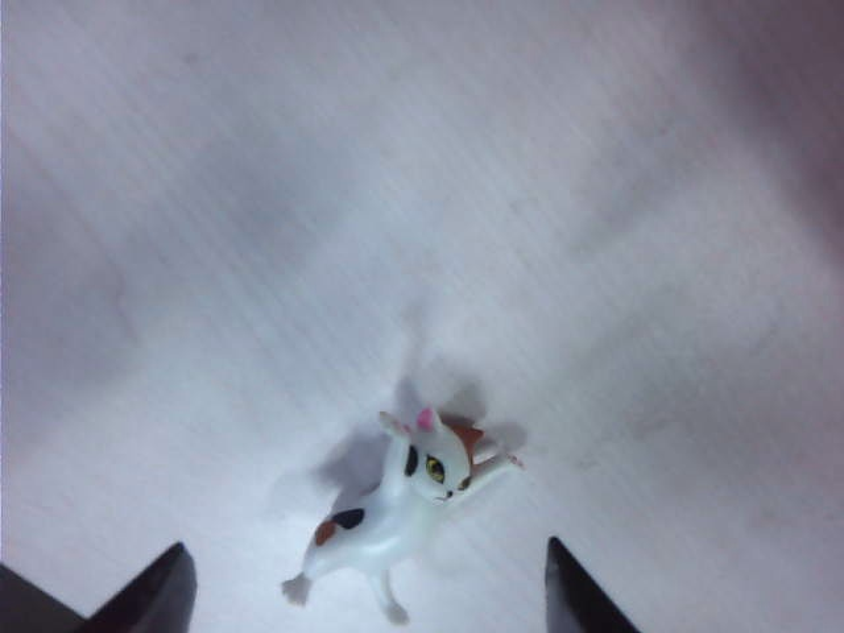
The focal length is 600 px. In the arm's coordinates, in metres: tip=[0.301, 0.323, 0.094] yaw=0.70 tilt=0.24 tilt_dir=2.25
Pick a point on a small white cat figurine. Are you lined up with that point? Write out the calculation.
Small white cat figurine: pixel (431, 474)
Where the gripper would land: (397, 393)
Offset right in the picture ~ 0.009 m
Offset up in the picture ~ -0.011 m
Picture right, in the arm's axes = (cos(yaw), sin(yaw)) = (cos(0.70), sin(0.70)) = (0.765, 0.644)
Picture up, in the arm's axes = (-sin(yaw), cos(yaw)) = (-0.644, 0.765)
Move = offset right * picture right + offset up * picture up = 0.009 * (0.765, 0.644) + (-0.011) * (-0.644, 0.765) = (0.014, -0.003) m
Target = tip + move = (0.301, 0.323) + (0.014, -0.003) = (0.315, 0.320) m
Length of the move = sqrt(0.014**2 + (-0.003)**2) = 0.014 m
Lined up (within 0.02 m)? 0.014 < 0.02, so yes
